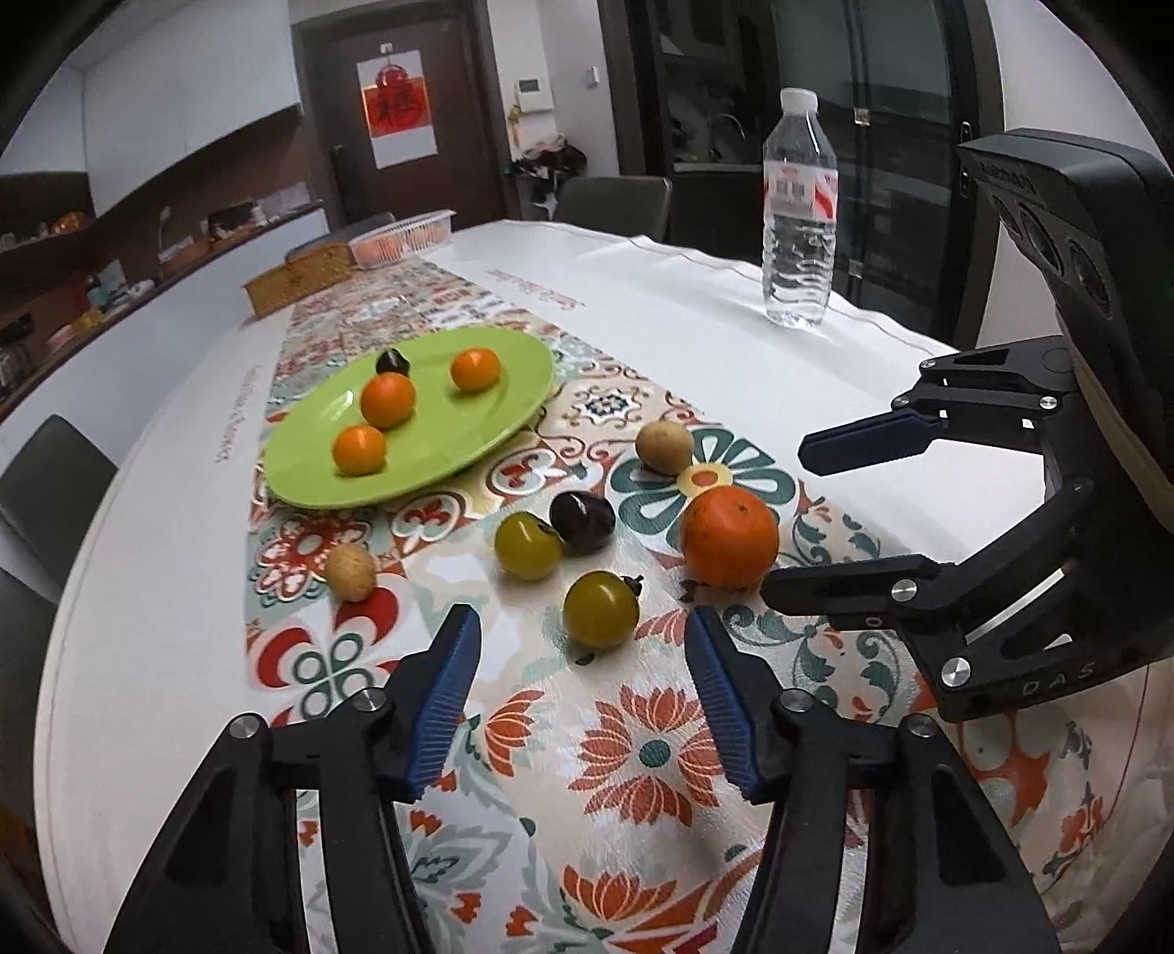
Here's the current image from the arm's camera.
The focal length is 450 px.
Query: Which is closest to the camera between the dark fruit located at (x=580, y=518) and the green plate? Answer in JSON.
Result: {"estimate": "dark fruit"}
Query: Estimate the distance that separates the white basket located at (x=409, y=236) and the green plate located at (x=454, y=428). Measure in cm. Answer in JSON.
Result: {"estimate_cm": 80.7}
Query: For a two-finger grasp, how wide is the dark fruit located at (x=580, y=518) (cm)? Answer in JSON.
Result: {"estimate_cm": 2.7}
